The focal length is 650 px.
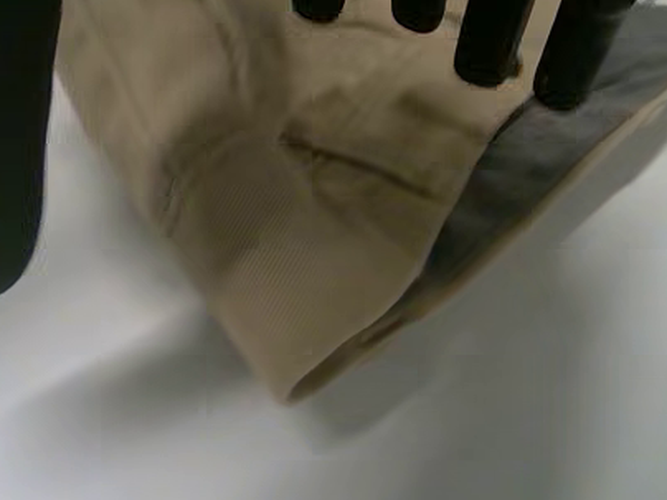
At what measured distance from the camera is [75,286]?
0.27 m

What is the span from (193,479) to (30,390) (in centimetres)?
7.3

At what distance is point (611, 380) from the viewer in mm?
244

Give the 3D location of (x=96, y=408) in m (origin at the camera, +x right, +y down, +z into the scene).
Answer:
(-0.087, 0.058, 0.238)

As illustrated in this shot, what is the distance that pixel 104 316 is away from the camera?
26.2 centimetres

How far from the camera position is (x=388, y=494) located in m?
0.22

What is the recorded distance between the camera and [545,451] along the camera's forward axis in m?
0.23

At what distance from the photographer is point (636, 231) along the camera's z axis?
28.6cm

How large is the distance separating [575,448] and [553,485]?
1.6 centimetres

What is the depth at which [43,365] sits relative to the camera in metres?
0.25

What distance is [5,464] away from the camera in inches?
8.85

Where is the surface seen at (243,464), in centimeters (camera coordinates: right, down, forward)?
(-3.1, 7.4, 22.7)

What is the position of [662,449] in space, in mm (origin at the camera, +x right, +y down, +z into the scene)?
(112, 68, 229)

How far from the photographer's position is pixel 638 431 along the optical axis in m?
0.23

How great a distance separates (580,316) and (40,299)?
0.22 metres
